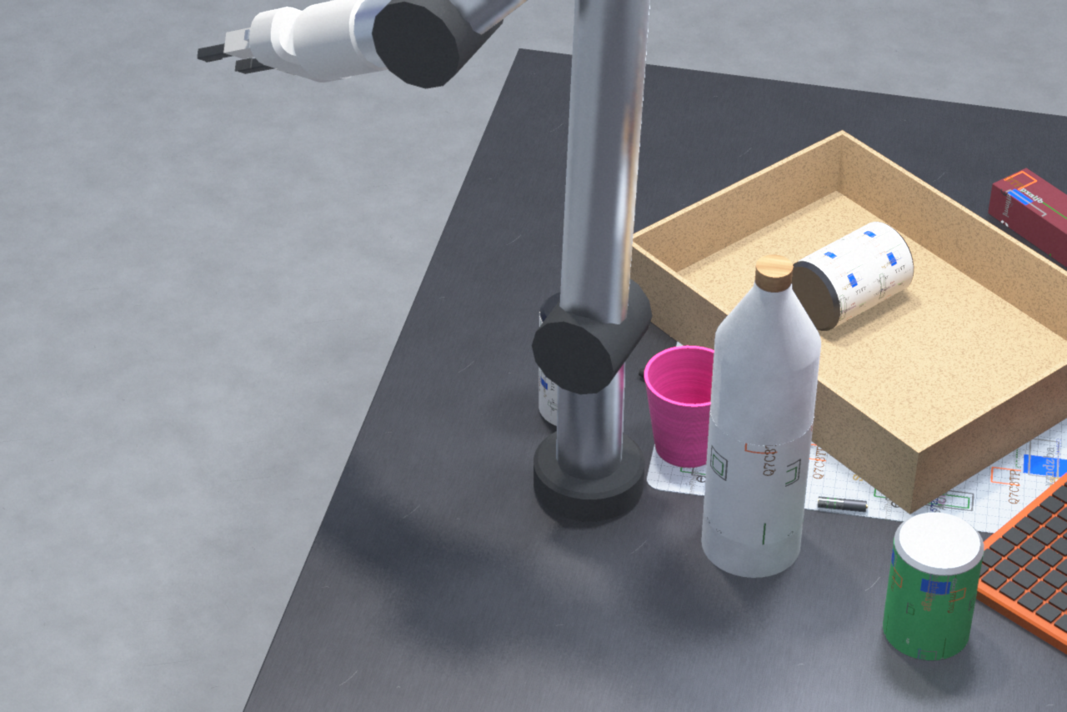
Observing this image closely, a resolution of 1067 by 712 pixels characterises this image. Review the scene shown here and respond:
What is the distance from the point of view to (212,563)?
3.32 metres

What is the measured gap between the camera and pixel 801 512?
213.9cm

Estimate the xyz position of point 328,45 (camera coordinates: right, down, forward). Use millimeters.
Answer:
(-165, -251, 1985)

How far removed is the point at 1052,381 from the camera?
226.3 cm

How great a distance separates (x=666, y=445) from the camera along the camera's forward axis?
2.25m

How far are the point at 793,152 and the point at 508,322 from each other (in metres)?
0.42

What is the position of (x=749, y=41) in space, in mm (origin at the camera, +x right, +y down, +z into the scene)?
(380, -553, 4328)

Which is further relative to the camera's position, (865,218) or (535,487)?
(865,218)

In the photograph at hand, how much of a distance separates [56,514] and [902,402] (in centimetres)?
147.2

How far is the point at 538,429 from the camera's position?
90.78 inches

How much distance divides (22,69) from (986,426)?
8.079 ft

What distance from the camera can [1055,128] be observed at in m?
2.69

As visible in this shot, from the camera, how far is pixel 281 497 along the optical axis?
11.223 feet

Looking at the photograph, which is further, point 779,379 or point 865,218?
point 865,218

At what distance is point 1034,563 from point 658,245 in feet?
1.70

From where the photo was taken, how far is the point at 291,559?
332.6 cm

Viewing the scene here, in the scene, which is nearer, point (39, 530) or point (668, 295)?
point (668, 295)

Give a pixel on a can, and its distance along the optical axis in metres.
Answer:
(932, 586), 2.020 metres

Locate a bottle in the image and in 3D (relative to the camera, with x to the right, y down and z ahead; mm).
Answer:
(760, 427), at (189, 59, 2045)
